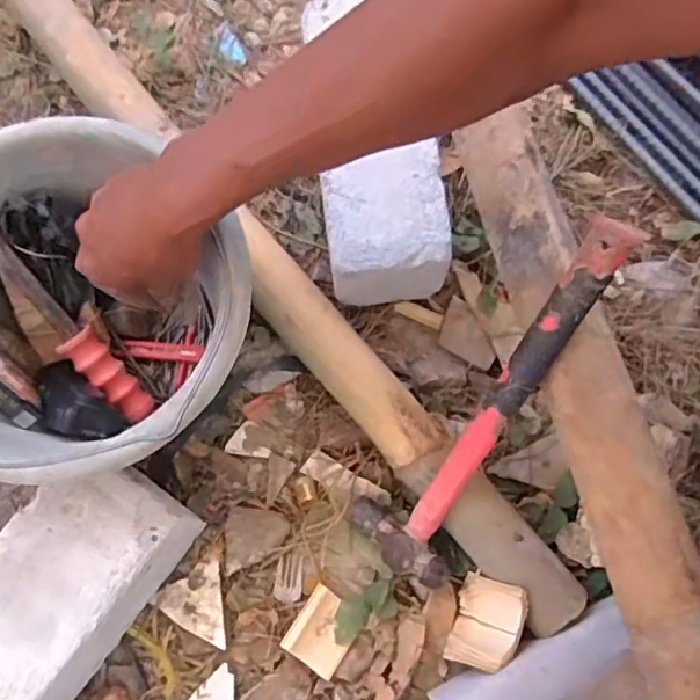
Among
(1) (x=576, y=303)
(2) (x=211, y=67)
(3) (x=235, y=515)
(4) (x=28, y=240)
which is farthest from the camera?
(2) (x=211, y=67)

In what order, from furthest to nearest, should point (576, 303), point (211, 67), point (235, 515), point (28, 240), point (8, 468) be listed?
1. point (211, 67)
2. point (235, 515)
3. point (28, 240)
4. point (576, 303)
5. point (8, 468)

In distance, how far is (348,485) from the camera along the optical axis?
583 millimetres

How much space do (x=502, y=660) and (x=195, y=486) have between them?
0.284 m

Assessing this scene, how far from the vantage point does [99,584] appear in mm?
455

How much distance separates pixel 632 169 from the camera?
2.154 feet

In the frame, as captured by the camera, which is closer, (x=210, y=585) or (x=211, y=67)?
(x=210, y=585)

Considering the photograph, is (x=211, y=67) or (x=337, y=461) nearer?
(x=337, y=461)

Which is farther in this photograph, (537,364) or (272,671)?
(272,671)

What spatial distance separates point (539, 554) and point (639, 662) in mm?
106

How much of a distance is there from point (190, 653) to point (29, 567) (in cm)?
15.6

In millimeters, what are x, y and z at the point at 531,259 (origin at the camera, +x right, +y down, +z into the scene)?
(133, -66, 490)

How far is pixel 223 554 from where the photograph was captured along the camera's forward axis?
558 millimetres

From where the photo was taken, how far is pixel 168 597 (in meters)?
0.551

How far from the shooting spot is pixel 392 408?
542mm

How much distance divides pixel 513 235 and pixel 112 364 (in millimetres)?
337

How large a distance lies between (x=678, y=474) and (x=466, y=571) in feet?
0.680

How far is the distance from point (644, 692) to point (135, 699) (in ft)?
1.267

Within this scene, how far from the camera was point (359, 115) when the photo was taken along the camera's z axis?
1.114 feet

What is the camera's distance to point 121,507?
18.61 inches

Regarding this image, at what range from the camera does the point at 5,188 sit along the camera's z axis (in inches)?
19.39

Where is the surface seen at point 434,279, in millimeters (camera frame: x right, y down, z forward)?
(72, -59, 571)

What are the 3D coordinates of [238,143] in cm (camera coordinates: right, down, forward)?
(-6.3, -11.5, 37.0)
